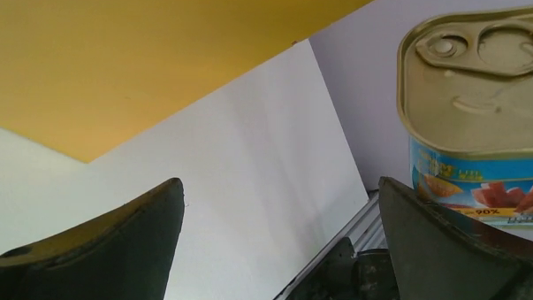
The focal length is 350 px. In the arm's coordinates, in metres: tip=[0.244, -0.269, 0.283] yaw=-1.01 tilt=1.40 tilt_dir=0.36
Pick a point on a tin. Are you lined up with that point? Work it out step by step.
Tin: pixel (482, 80)
Spot straight below the gripper: (280, 186)
Offset right in the picture ≈ -0.008 m, after correcting for the viewing angle (in raw pixels, the point is right of the landing spot)
Offset up in the picture ≈ 0.011 m
Picture right, in the arm's axes = (cos(yaw), sin(yaw)) = (cos(-1.01), sin(-1.01)) = (0.532, -0.847)
Picture up, in the arm's axes = (-sin(yaw), cos(yaw)) = (0.847, 0.532)
Move = offset right · picture right + offset up · picture up = -0.008 · (0.532, -0.847) + 0.011 · (0.847, 0.532) = (0.005, 0.013) m
New position = tip + move = (0.244, -0.269) + (0.005, 0.013) = (0.249, -0.256) m
Distance to move = √(0.005² + 0.013²) = 0.014 m
Lined up (within 0.02 m)? 0.014 < 0.02, so yes
